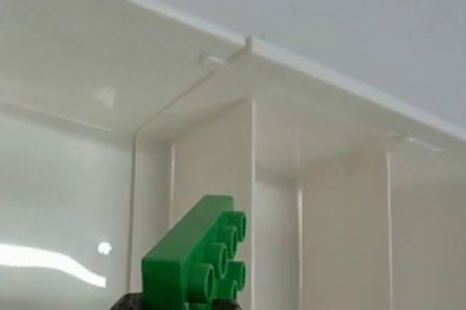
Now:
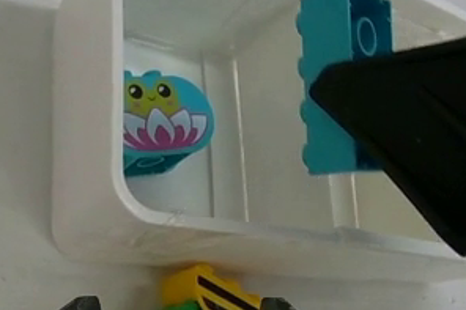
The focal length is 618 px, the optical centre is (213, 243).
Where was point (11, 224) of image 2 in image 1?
out of view
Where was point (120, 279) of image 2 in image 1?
out of view
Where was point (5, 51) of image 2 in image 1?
out of view
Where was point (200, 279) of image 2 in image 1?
out of view
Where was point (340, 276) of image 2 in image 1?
out of view
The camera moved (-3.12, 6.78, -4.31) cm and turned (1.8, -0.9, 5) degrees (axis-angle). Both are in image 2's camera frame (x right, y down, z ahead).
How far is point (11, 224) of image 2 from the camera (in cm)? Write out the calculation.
In image 1: out of view, so can't triangulate
Depth ≈ 26.4 cm
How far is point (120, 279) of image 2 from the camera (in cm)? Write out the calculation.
In image 1: out of view, so can't triangulate
Depth ≈ 28.7 cm
